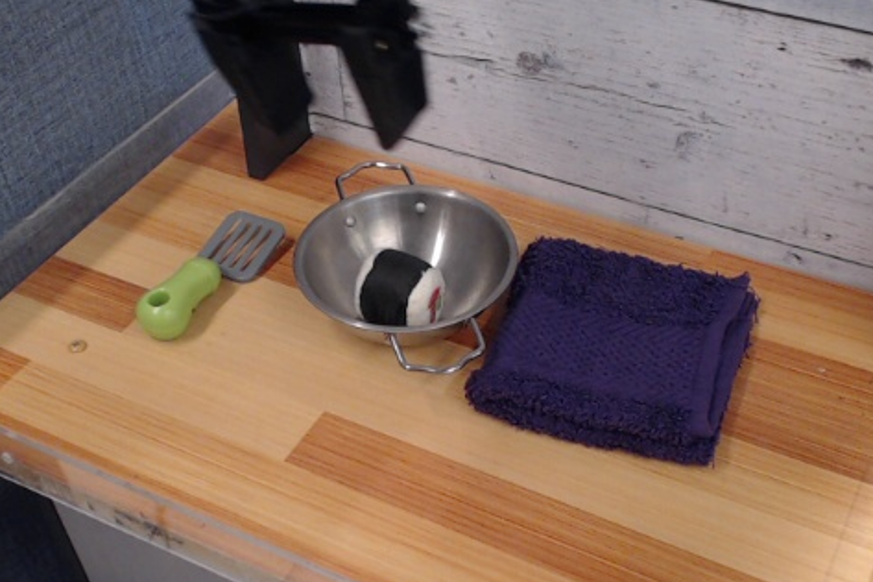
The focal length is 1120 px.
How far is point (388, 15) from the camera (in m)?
0.375
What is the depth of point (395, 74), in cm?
40.0
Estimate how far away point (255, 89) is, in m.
0.423
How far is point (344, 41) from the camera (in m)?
0.374
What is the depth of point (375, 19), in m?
0.370
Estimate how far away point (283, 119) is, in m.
0.439
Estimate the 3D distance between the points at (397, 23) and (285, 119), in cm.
8.6
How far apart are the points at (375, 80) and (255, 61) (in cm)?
6.3
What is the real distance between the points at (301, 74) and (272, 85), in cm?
1.7
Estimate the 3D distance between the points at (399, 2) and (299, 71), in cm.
8.6
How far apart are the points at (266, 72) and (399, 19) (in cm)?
7.7
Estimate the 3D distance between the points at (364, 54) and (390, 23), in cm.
1.3
